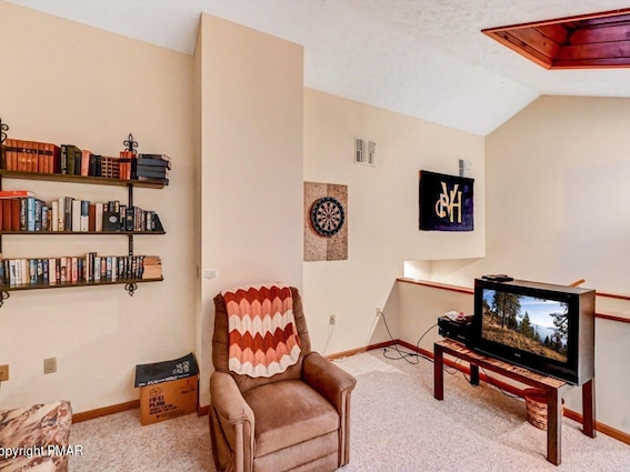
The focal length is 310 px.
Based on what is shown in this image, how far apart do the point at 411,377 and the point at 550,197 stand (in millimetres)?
3232

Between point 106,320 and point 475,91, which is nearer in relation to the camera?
point 106,320

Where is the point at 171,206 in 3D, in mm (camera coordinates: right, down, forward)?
(-1275, -266, 2642)

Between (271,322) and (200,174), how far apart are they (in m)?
1.32

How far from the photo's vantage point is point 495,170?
16.4 feet

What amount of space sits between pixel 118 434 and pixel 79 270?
4.09ft

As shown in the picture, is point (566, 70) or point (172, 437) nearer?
point (172, 437)

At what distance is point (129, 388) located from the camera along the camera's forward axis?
2500mm

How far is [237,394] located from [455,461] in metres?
1.51

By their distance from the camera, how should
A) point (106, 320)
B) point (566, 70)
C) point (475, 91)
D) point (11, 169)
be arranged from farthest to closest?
point (475, 91), point (566, 70), point (106, 320), point (11, 169)

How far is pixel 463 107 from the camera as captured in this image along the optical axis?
168 inches

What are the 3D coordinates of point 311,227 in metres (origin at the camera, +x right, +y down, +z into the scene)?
(-0.05, -0.10, 3.41)

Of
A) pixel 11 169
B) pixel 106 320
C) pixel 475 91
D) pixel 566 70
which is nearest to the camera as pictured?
pixel 11 169

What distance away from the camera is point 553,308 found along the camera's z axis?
7.41 feet

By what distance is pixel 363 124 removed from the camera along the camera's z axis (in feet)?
12.4

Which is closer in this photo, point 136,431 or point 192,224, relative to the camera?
point 136,431

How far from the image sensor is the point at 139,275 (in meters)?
2.42

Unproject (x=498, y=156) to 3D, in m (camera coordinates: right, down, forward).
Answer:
(2.85, -1.25, 4.96)

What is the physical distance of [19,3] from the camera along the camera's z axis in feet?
6.83

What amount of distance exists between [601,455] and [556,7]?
3.07 meters

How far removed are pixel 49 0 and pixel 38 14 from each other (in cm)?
16

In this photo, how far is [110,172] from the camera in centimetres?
230

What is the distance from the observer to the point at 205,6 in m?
2.31
